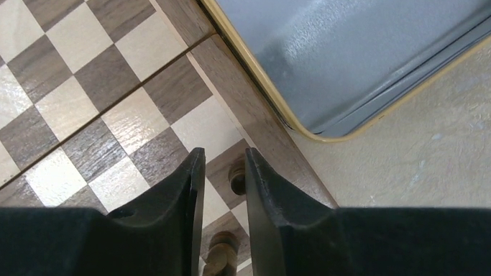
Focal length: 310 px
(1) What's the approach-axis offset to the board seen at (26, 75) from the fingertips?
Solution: 5.5 centimetres
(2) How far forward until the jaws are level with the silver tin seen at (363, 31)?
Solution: 8.2 centimetres
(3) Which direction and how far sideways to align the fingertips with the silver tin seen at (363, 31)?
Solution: 8.5 centimetres to the right
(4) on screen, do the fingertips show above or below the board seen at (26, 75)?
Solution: below
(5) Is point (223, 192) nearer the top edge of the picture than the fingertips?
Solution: no
